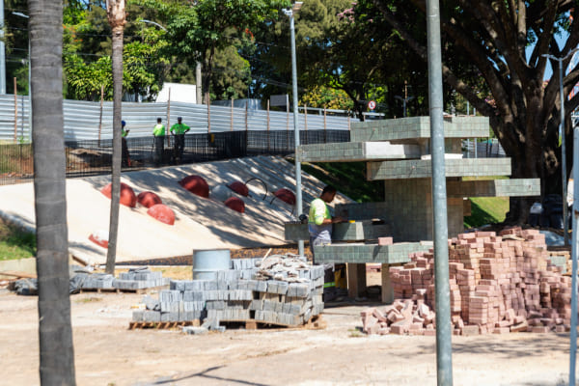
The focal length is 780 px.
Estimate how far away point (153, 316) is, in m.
14.336
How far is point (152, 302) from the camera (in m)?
14.648
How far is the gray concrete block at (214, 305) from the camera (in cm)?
1400.0
